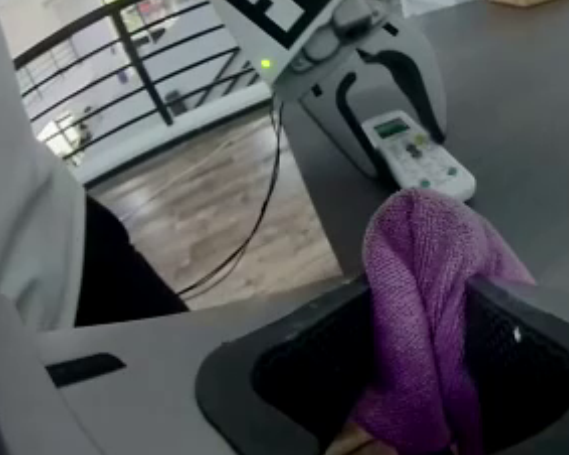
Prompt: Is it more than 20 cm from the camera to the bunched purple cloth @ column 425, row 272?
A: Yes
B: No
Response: B

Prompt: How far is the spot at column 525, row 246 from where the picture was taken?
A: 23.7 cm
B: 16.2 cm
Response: B

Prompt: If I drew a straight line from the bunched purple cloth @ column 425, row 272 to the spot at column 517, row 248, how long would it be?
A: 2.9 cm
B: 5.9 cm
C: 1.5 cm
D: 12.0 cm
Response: D

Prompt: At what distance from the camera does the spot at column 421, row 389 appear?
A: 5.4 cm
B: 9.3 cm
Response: B

